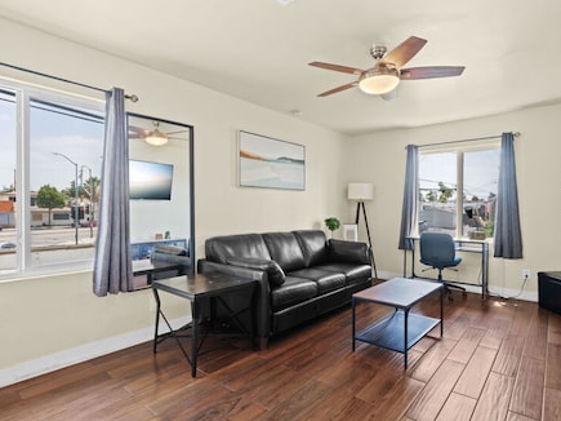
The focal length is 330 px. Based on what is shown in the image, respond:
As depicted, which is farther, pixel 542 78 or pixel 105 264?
pixel 542 78

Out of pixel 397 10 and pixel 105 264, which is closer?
pixel 397 10

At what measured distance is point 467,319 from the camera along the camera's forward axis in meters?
3.58

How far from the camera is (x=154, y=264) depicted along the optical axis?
125 inches

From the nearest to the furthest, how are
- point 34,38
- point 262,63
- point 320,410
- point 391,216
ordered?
point 320,410, point 34,38, point 262,63, point 391,216

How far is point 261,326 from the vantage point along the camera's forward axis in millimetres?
2842

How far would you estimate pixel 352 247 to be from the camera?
4.51 metres

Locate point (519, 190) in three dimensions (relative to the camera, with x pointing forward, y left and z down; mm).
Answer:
(4372, -3151, -263)

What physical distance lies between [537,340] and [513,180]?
7.13 feet

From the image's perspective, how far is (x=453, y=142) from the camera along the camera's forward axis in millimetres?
4926

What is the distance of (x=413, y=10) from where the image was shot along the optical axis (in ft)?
7.11

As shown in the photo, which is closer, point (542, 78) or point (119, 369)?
point (119, 369)

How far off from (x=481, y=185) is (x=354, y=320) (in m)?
3.34

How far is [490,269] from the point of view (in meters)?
4.59

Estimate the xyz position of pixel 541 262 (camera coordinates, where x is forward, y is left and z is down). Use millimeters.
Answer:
(4249, -3345, 671)

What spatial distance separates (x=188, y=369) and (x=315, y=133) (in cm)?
385

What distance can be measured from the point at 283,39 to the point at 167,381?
266 cm

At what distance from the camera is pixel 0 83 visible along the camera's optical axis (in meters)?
2.34

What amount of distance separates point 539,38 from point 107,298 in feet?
13.1

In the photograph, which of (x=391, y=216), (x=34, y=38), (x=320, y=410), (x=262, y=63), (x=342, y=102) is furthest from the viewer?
(x=391, y=216)

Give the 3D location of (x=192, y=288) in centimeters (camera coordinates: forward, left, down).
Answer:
(251, 66, 59)

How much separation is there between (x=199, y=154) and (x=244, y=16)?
1.59 meters

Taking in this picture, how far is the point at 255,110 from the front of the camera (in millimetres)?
4210
